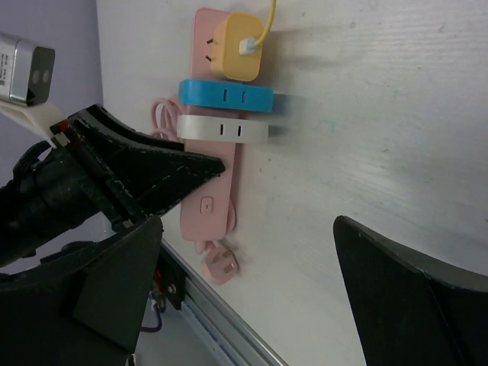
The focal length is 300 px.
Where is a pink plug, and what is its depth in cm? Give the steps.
Pixel: (219, 263)
Endpoints: (207, 277), (232, 253)
Span in pixels = sqrt((232 - 207)^2 + (277 - 253)^2) = 35 px
Physical span: about 3.6 cm
Depth = focal length * physical span / span in pixels = 300 * 3.6 / 35 = 30.9 cm
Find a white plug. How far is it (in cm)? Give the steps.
Pixel: (192, 127)
Endpoints: (176, 126), (268, 133)
Span in pixels = sqrt((268 - 176)^2 + (133 - 126)^2) = 92 px
Physical span: about 6.6 cm
Depth = focal length * physical span / span in pixels = 300 * 6.6 / 92 = 21.5 cm
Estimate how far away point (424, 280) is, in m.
0.072
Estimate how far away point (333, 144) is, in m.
0.208
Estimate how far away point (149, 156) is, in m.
0.236
